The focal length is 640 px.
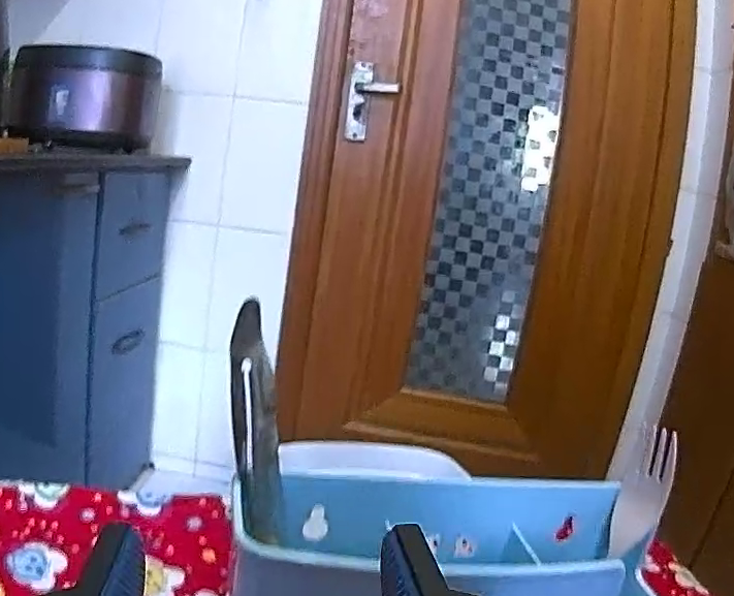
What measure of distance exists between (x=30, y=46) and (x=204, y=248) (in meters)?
0.611

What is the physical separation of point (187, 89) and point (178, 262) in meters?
0.409

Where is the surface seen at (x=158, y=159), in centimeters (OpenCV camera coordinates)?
(-40.7, -28.4, 120.7)

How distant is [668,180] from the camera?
1.376 meters

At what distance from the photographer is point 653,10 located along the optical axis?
1.303m

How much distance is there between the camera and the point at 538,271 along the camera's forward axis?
143.4cm

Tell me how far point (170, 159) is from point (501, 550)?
117.7 centimetres

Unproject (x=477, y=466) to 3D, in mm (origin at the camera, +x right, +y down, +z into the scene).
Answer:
(280, 407, 1523)

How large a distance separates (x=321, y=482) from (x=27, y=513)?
25.8cm

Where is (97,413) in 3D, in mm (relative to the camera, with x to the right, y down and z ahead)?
(-515, 218, 1133)

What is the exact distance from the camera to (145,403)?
1.446m

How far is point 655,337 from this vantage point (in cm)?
144.5

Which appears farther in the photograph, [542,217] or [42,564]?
[542,217]

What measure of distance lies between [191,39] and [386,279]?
71.0cm

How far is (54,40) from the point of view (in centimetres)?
133.6

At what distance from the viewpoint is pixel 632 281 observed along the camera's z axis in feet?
4.676

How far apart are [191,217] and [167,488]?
2.179ft

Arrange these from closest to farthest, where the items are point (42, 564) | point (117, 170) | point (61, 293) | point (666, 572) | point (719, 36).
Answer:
point (42, 564), point (666, 572), point (61, 293), point (117, 170), point (719, 36)

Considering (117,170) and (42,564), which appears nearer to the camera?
(42,564)

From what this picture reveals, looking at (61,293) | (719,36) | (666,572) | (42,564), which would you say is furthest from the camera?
(719,36)

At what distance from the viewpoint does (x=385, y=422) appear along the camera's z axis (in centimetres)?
150.8

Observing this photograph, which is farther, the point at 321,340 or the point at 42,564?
the point at 321,340

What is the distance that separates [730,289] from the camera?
1.161m
